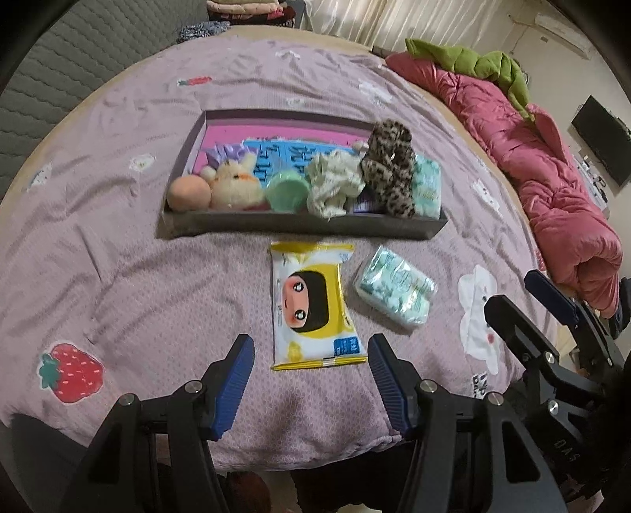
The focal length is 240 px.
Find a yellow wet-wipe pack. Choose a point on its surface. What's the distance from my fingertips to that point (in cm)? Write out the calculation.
Where the fingertips would meet: pixel (312, 339), depth: about 13.1 cm
Yellow wet-wipe pack: pixel (314, 330), depth: about 18.7 cm
Forward = object depth - fingertip depth = 18.7 - 13.1 = 5.6 cm
Right of the fingertips: about 0.1 cm
Down from the fingertips: about 0.8 cm
Straight-line distance = sqrt(forward^2 + right^2 + down^2) = sqrt(5.6^2 + 0.1^2 + 0.8^2) = 5.7 cm
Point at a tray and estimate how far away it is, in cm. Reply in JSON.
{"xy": [233, 125], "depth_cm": 30.2}
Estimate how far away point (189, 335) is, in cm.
16.8
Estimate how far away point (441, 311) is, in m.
0.237
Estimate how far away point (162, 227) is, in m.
0.199
